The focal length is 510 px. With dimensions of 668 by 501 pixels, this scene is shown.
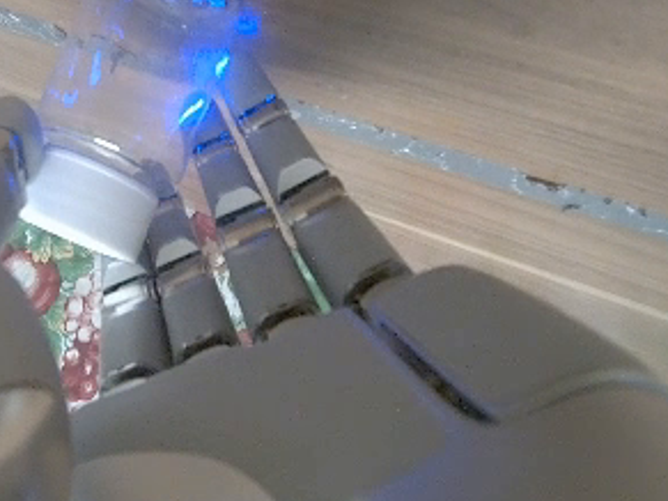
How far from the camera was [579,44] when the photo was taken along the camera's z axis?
0.453 ft

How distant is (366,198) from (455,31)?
5.63 inches

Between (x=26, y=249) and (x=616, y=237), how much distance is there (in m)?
0.434

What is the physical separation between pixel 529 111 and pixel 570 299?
0.672 ft

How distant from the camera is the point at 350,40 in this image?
156mm

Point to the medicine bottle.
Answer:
(141,26)

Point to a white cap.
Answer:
(95, 196)

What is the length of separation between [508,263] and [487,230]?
4.4 cm

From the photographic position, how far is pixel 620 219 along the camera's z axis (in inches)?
8.76

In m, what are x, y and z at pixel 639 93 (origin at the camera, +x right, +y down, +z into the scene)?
(0.071, -0.036, 0.150)

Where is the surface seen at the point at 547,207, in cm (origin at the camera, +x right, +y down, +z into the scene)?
(7.8, -1.6, 23.0)

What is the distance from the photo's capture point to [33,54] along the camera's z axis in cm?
22.3

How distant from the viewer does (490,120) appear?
0.587 ft

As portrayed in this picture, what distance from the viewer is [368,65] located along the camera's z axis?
0.542ft

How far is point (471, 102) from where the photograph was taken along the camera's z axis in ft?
0.564

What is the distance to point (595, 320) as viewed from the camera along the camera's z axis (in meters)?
0.372
